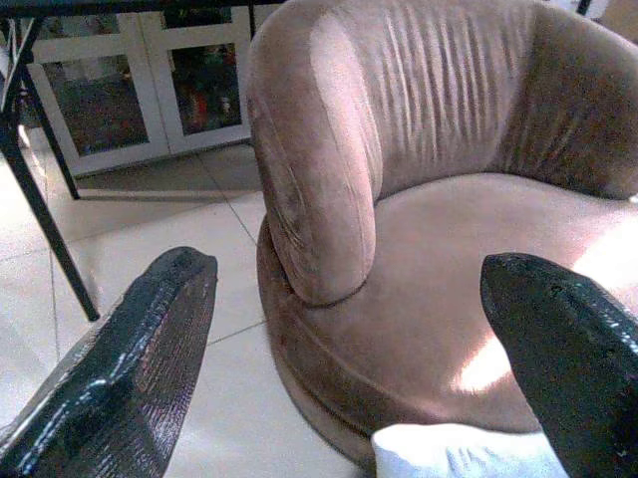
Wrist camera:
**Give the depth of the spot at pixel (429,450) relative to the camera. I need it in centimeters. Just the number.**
43.5

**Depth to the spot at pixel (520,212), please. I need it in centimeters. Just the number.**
75.0

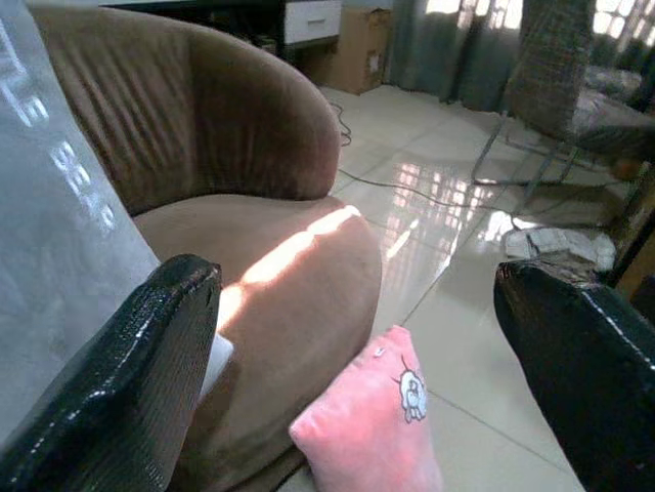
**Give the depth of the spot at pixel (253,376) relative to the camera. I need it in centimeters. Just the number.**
54.8

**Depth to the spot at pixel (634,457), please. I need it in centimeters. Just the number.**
6.3

